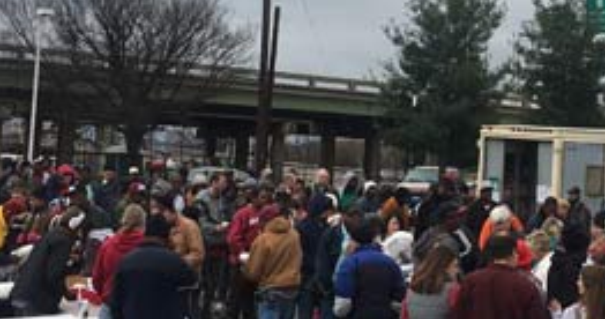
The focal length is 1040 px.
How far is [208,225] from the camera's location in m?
13.8

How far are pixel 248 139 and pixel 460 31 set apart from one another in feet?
140

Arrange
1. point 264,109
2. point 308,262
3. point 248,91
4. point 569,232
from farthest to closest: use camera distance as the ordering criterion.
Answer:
1. point 248,91
2. point 264,109
3. point 308,262
4. point 569,232

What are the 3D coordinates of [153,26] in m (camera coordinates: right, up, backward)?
(-5.41, 4.90, -40.48)

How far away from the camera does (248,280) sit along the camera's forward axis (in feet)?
36.0

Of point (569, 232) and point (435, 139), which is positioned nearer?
point (569, 232)

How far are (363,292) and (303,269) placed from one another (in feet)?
8.10

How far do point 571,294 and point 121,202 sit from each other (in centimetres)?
901

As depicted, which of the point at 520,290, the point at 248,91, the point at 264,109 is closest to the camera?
the point at 520,290

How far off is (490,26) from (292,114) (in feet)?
81.1

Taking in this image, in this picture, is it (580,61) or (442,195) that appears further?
(580,61)

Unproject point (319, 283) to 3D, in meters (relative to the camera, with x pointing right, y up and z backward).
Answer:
(0.17, -1.19, -10.13)

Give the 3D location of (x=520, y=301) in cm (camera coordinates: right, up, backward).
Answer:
(142, -93, -670)

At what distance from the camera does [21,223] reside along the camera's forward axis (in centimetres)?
1256

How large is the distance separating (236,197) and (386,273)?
713 cm

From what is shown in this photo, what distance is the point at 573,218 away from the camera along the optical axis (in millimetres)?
13960

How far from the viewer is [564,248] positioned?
8.30 metres

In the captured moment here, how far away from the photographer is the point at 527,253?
9.52 meters

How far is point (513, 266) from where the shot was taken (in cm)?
693

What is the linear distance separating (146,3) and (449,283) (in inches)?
1348

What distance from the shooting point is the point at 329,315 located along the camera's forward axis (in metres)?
10.2

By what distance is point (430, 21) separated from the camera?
34050mm

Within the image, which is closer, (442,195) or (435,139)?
(442,195)
